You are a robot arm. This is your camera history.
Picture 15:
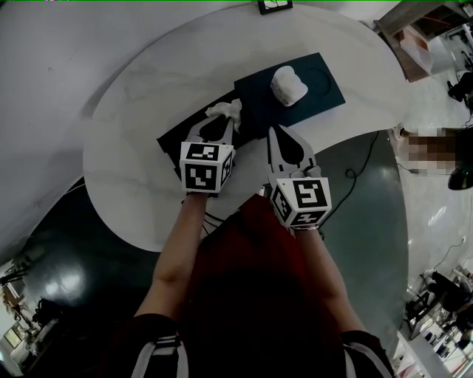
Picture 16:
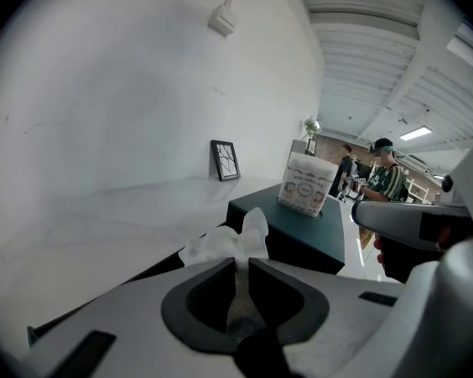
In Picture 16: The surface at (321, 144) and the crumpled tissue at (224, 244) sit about 260 in from each other.
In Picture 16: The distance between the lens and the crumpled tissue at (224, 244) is 4 in.
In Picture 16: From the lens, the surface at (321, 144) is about 198 in away.
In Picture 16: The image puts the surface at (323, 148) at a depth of 196 in.
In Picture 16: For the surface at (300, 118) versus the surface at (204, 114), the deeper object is the surface at (300, 118).
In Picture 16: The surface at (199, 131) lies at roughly 16 in from the camera.
